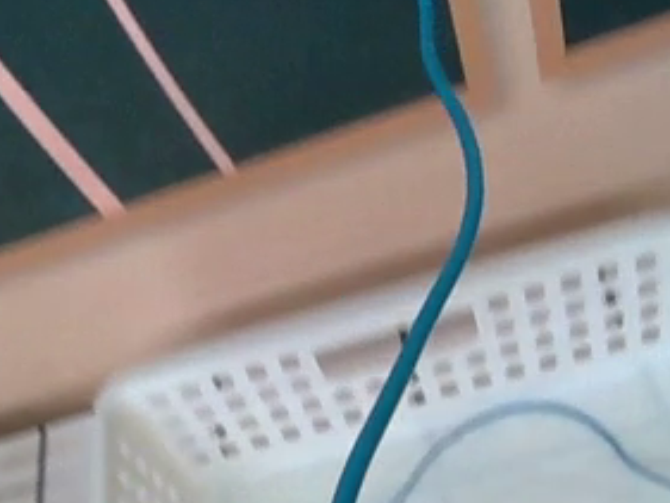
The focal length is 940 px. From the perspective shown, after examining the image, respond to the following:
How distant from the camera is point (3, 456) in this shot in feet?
1.604

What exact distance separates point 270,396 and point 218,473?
54 mm

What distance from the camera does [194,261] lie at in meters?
0.449

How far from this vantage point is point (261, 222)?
43.9cm

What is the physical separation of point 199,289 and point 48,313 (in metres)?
0.074

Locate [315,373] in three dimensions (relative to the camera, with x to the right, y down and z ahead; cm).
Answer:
(-0.8, 5.2, 39.6)

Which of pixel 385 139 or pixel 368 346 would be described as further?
pixel 385 139

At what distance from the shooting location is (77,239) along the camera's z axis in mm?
427

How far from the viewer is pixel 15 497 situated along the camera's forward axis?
0.469m

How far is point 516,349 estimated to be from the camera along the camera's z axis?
0.401m

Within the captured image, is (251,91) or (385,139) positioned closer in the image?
(251,91)

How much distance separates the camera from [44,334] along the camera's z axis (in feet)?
1.523

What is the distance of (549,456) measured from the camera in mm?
401

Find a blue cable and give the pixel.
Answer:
(468,222)

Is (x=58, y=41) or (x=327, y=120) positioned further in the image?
(x=327, y=120)

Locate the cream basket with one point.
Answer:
(261,392)

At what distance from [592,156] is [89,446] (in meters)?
0.288

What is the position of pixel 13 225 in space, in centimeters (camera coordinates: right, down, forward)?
(-14.3, -1.1, 41.5)

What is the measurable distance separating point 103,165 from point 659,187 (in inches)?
10.42
